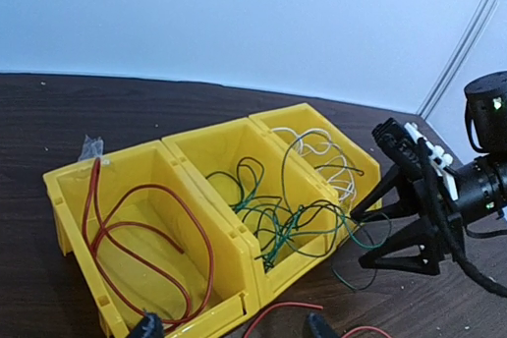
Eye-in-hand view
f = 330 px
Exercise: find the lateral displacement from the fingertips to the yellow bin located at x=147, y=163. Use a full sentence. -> With respect to the gripper tips, the lateral displacement of the yellow bin located at x=147, y=163 is 81 millimeters left.
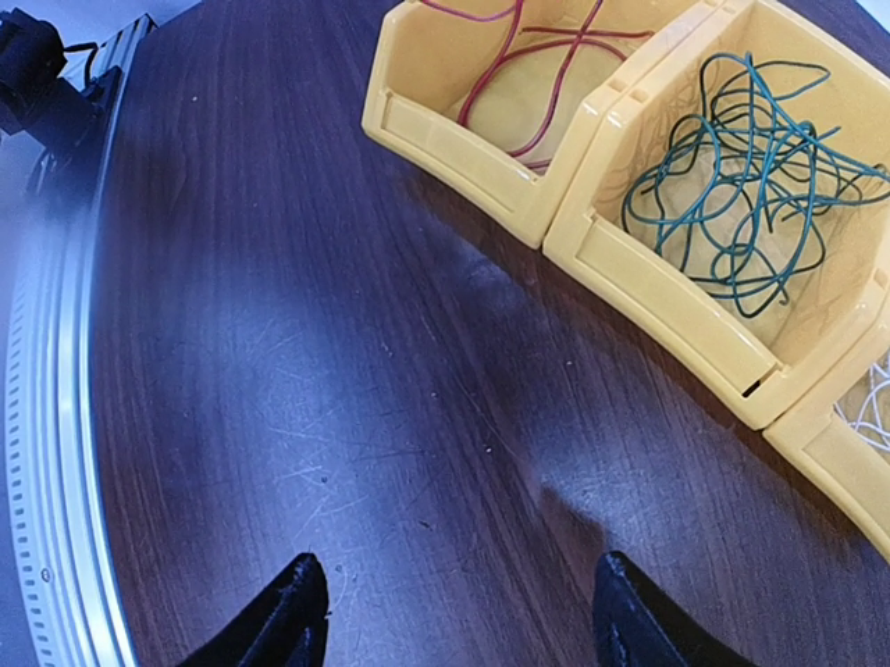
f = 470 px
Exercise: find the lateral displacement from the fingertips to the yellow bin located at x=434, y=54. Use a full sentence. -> With respect to the gripper tips, the lateral displacement of the yellow bin located at x=434, y=54 is 12 millimeters left.
